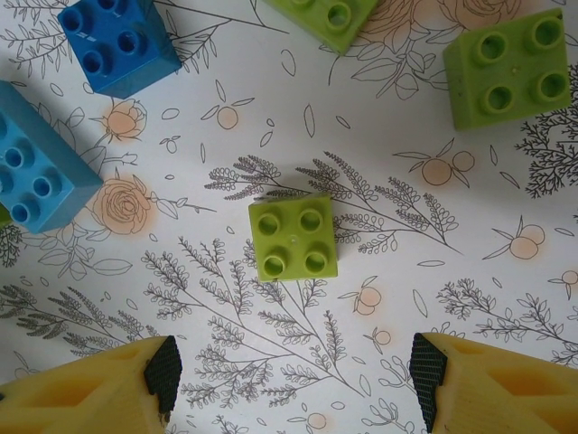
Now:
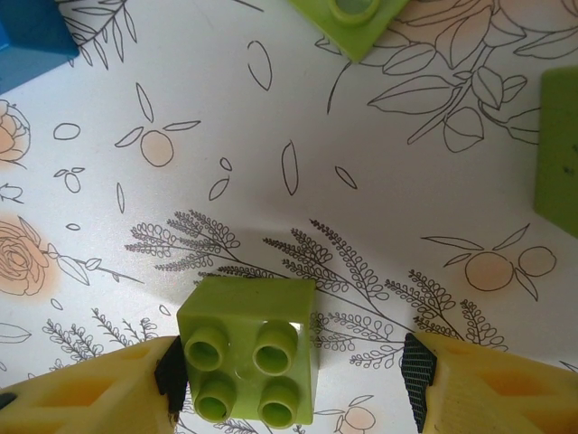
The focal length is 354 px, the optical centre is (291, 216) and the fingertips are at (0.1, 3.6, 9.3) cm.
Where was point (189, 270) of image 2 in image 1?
[247, 197]
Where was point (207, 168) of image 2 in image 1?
[258, 126]
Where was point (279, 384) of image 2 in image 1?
[315, 246]
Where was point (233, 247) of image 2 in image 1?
[276, 176]
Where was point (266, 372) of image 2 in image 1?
[306, 231]
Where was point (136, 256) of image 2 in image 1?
[212, 192]
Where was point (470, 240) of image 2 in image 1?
[421, 153]
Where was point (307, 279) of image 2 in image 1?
[325, 192]
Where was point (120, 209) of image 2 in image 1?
[202, 160]
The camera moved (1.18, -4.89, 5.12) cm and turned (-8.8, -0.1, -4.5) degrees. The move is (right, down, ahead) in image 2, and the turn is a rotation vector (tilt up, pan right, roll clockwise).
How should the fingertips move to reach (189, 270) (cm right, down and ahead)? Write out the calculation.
Same point in image 1: (247, 197)
Lens distortion: small
Without the rotation = (247, 197) rotated by (8.8, 0.1, 4.5) degrees = (251, 138)
Disparity in y = 138 - 270 = -132 px
Pixels from centre = 138 - 216 = -78 px
Depth = (focal length * move down - pixels from centre * move ahead) / disparity = (354 * (-4.89) - (-78) * 5.12) / (-132) = (-1731.06 - (-399.36)) / (-132) = -1331.7 / (-132) = 10.1 cm
Right of the camera = (x - centre x) * depth / focal length = (189 - 291) * 10.1 / 354 = -2.9 cm
Down from the camera = (y - centre y) * depth / focal length = (270 - 216) * 10.1 / 354 = 1.5 cm
Offset = (right, down, depth) - fingertips = (-2.9, 1.5, 10.1) - (0.1, 3.6, 9.3) = (-3.0, -2.1, 0.8) cm
Is that point where the fingertips would close? no
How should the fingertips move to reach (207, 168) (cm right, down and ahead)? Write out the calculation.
Same point in image 1: (258, 126)
Lens distortion: small
Without the rotation = (258, 126) rotated by (8.8, 0.1, 4.5) degrees = (267, 63)
Disparity in y = 63 - 168 = -105 px
Pixels from centre = 63 - 216 = -153 px
Depth = (focal length * move down - pixels from centre * move ahead) / disparity = (354 * (-4.89) - (-153) * 5.12) / (-105) = (-1731.06 - (-783.36)) / (-105) = -947.7 / (-105) = 9.0 cm
Right of the camera = (x - centre x) * depth / focal length = (207 - 291) * 9.0 / 354 = -2.1 cm
Down from the camera = (y - centre y) * depth / focal length = (168 - 216) * 9.0 / 354 = -1.2 cm
Offset = (right, down, depth) - fingertips = (-2.1, -1.2, 9.0) - (0.1, 3.6, 9.3) = (-2.2, -4.8, -0.3) cm
Is that point where the fingertips would close? no
